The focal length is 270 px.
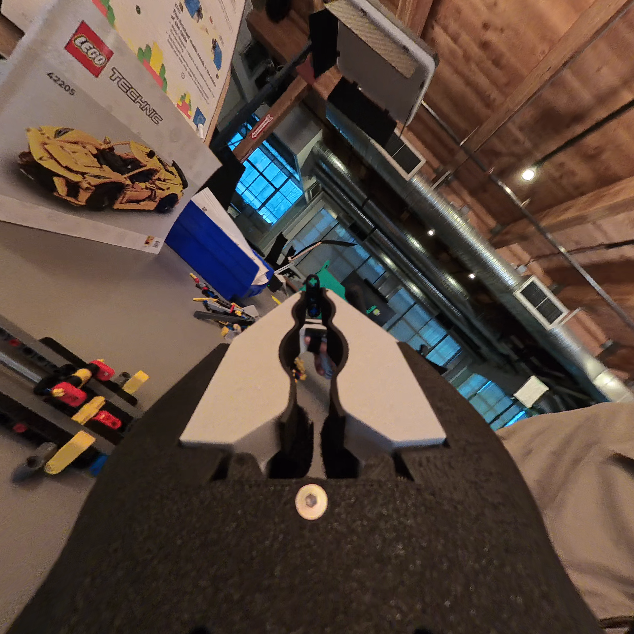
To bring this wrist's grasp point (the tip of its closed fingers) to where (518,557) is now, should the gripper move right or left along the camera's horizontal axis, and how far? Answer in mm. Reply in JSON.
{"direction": "right", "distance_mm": 35}

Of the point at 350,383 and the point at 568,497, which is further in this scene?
the point at 568,497

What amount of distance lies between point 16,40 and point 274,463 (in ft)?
1.29

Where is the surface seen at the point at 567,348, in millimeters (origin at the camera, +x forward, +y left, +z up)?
(3566, -3353, -418)

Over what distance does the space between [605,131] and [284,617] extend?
11.989 ft

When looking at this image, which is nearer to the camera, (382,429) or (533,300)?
(382,429)

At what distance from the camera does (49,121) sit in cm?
22.0

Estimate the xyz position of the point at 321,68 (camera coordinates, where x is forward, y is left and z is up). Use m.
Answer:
(0.748, -0.012, 0.699)

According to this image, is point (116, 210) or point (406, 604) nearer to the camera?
point (406, 604)

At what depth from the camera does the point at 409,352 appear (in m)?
0.09

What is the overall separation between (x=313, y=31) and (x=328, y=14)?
0.144 feet

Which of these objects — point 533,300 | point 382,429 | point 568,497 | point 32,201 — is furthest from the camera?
point 533,300

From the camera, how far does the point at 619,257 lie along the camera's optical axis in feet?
9.75

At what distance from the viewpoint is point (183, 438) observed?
64 millimetres

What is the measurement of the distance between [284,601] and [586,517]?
1.321 ft

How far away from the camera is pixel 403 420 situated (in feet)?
0.23

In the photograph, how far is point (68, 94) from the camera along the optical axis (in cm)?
21.7

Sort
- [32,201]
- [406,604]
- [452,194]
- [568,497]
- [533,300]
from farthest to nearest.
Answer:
[452,194] > [533,300] > [568,497] > [32,201] > [406,604]

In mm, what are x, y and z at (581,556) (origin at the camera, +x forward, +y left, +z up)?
(255, -254, -230)

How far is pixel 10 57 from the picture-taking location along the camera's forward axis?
186 mm

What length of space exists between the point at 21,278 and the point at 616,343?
5796 mm

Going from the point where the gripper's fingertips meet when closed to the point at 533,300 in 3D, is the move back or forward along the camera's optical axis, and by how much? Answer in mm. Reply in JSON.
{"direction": "forward", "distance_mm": 3304}

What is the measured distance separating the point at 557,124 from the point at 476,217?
1.60 metres

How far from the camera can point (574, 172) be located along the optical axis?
8.749ft

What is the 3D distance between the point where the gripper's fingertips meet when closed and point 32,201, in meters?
0.30

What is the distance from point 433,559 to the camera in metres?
0.04

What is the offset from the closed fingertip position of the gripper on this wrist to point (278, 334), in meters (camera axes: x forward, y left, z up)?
(-0.054, 0.014, -0.021)
